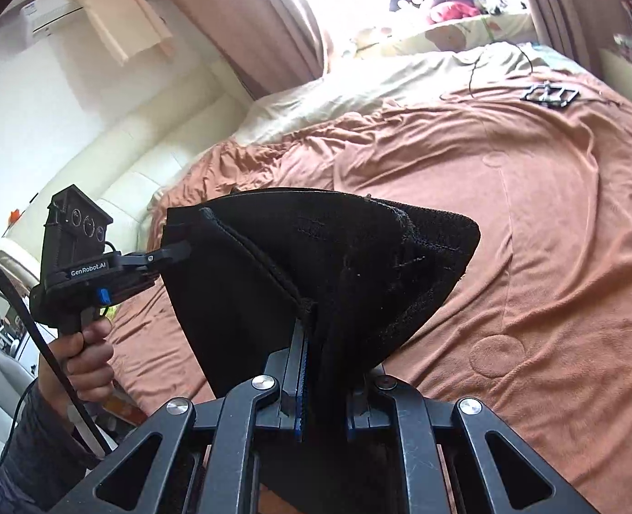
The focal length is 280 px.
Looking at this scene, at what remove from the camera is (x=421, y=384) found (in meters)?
0.214

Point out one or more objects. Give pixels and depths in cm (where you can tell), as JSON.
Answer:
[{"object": "wall air conditioner", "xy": [48, 18]}, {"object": "rumpled terracotta fleece blanket", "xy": [555, 246], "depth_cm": 22.1}]

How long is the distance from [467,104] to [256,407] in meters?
0.616

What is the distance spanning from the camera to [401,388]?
0.078 m

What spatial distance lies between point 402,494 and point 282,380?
2.01 inches

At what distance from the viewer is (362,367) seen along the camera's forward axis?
0.294 feet

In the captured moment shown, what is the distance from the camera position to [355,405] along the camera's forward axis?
78 mm

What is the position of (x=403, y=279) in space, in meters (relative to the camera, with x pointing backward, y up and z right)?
(-0.083, -0.007, 0.026)

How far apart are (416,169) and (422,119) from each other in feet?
0.538

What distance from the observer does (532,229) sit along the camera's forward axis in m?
0.252

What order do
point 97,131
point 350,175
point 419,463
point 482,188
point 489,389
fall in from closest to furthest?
point 419,463, point 489,389, point 482,188, point 350,175, point 97,131

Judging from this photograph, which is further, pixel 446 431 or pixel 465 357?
pixel 465 357

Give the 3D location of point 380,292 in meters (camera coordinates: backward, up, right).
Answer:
(-0.085, -0.010, 0.019)

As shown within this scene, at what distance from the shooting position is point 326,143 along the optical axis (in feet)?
2.194

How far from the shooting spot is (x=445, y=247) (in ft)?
0.259

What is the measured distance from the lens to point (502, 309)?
21.9cm

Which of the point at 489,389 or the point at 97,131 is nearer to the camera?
the point at 489,389

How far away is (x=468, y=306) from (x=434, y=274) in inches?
7.68
